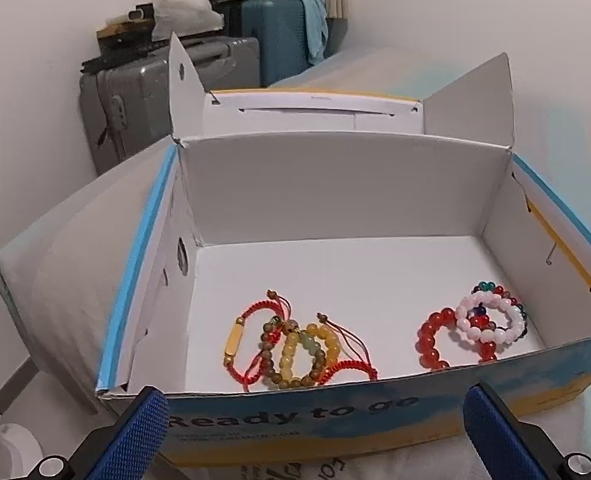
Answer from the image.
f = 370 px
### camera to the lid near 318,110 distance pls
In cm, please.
Approximately 54.1 cm.

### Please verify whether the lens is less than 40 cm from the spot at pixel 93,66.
No.

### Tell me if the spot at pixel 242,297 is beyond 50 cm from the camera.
No.

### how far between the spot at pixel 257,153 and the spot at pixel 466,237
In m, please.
Approximately 0.259 m.

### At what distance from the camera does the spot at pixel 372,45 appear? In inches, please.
Approximately 50.3 in.

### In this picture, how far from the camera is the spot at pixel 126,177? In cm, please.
Approximately 49.1 cm.

